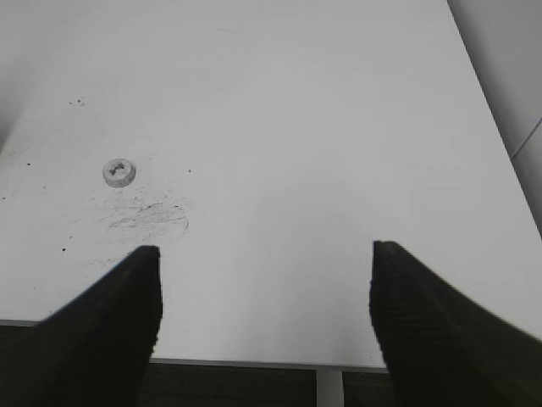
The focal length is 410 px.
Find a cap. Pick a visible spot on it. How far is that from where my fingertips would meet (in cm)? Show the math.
Where the fingertips would meet: at (269, 275), depth: about 12.1 cm
Cap: at (118, 172), depth: about 41.8 cm
Forward = object depth - fingertip depth = 41.8 - 12.1 = 29.7 cm
Right of the fingertips: about -15.3 cm
Down from the fingertips: about -4.1 cm
Distance = sqrt(forward^2 + right^2 + down^2) = sqrt(29.7^2 + (-15.3)^2 + (-4.1)^2) = 33.7 cm
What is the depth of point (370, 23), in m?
0.607
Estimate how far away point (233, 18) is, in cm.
60.2
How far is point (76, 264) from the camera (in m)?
0.370
